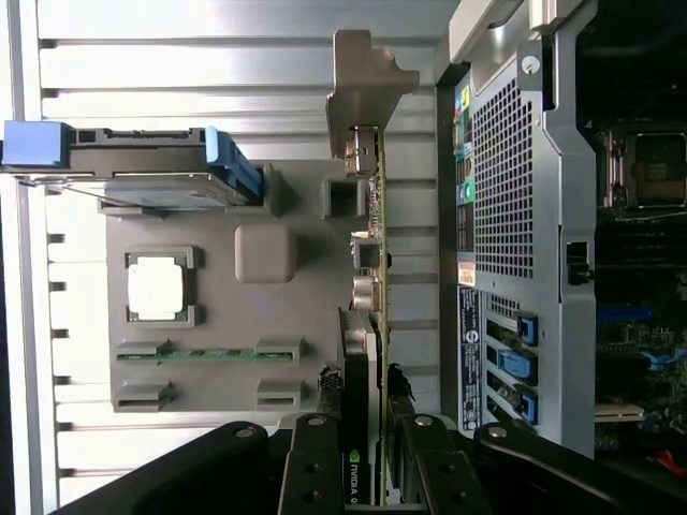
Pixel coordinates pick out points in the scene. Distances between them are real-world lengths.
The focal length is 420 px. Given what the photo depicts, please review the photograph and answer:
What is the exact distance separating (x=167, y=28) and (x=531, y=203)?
1.051ft

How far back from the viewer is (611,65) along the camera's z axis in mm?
337

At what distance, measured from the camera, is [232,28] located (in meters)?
0.349

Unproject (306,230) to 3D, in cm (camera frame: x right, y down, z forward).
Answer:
(-3.0, -2.7, 35.1)

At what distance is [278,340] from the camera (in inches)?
13.77

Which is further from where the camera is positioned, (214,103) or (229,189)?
(214,103)

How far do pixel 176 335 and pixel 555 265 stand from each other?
28.8 cm

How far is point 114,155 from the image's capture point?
19.7 cm

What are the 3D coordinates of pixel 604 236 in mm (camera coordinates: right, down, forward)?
(214, -21, 341)

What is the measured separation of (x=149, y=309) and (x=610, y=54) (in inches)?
16.57

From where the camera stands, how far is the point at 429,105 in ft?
1.167

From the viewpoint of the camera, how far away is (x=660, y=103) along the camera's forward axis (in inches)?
13.36

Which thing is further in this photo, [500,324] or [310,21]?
[310,21]

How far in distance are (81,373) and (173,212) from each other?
159 mm

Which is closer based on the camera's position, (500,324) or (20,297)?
(500,324)

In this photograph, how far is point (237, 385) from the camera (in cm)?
35.3

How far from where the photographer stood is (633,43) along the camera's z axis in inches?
12.80
